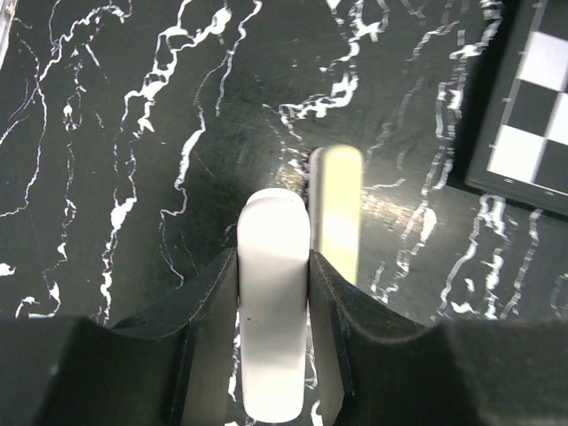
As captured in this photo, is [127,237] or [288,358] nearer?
[288,358]

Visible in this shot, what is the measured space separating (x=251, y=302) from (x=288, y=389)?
0.047 meters

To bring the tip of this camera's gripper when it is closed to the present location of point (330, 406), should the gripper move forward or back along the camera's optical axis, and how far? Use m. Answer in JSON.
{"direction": "back", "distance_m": 0.059}

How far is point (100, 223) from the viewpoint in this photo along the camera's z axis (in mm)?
265

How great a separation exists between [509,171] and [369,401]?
0.264 meters

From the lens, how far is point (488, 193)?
28.3 cm

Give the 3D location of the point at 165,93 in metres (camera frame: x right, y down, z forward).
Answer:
(-0.084, -0.092, 0.261)

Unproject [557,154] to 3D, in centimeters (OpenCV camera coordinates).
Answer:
(21.4, -4.7, 26.2)

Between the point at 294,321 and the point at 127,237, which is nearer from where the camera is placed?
the point at 294,321

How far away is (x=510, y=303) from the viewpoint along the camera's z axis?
0.291 meters

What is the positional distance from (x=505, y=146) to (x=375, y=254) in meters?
0.126

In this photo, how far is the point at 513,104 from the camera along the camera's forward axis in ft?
0.845

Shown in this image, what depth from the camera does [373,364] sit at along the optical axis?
0.054 m

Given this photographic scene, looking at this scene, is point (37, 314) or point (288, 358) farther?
point (37, 314)

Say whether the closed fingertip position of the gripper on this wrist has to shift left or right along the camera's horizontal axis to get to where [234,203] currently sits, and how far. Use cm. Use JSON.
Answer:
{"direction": "left", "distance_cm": 3.1}

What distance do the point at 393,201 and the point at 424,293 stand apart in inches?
3.18

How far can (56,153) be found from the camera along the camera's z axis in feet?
0.850

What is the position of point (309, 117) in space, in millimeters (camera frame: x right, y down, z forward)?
(25, -76, 269)

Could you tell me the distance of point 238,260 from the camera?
5.38 inches

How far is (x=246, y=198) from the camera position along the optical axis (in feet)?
0.889

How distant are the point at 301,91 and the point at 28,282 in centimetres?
25.6

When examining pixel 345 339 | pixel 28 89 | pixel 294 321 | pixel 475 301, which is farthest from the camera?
pixel 475 301

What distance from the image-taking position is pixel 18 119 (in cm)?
25.6

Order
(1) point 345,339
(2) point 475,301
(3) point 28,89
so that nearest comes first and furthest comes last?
(1) point 345,339 → (3) point 28,89 → (2) point 475,301

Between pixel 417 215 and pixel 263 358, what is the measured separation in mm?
190

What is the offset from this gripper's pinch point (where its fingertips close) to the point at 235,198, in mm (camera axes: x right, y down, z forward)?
(-31, -32, 121)

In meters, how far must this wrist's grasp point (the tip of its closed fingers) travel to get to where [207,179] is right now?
0.137
